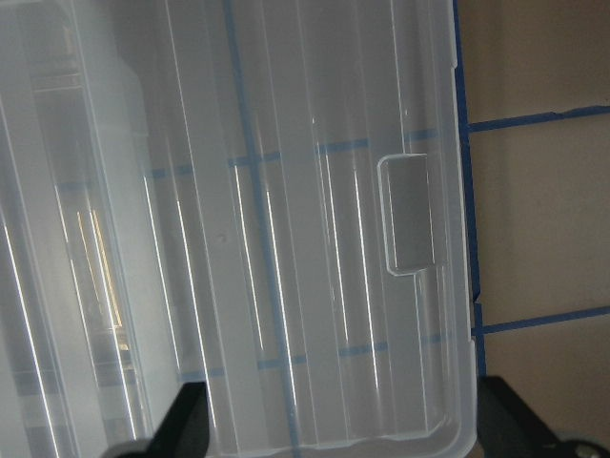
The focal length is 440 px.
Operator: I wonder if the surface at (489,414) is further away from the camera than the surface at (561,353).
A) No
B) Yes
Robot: A
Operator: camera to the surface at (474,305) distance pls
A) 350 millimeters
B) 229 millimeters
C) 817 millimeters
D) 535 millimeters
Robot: D
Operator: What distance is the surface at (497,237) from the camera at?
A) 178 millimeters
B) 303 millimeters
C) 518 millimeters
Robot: C
